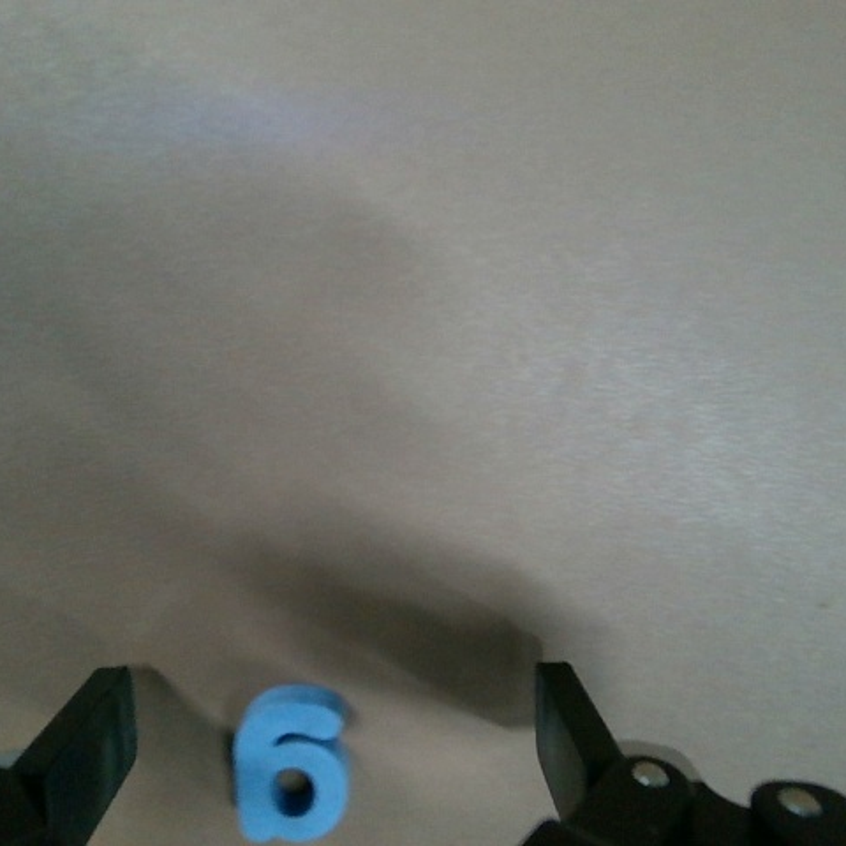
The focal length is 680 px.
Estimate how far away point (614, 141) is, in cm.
13.5
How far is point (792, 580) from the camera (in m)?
0.148
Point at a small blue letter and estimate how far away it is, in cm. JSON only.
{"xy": [288, 764], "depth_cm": 14.3}
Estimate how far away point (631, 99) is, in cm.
13.4
